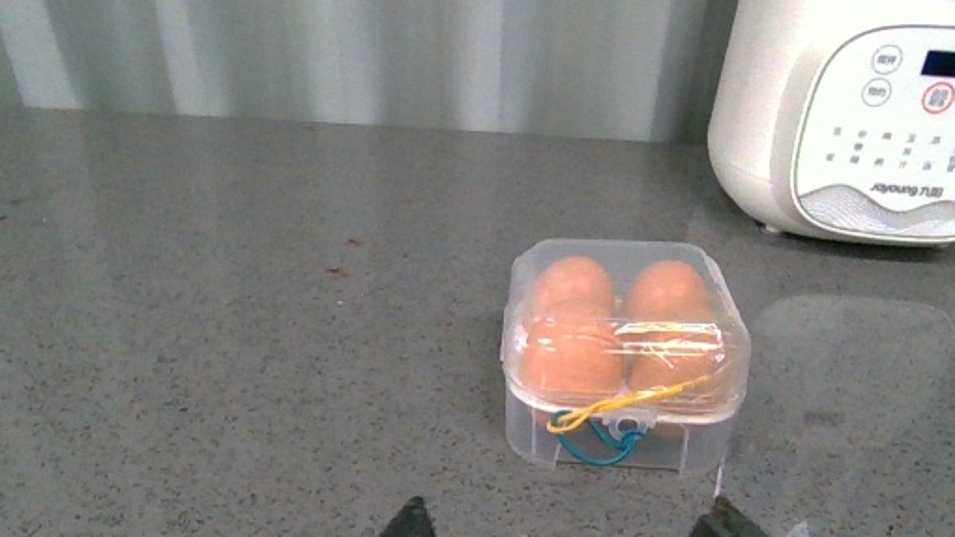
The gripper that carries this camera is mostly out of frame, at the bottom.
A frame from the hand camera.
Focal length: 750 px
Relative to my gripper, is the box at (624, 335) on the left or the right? right
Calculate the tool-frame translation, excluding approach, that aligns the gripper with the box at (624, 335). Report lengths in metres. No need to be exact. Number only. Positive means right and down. [0.05, 0.07]
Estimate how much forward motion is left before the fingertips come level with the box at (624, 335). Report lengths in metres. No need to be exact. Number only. 0.19
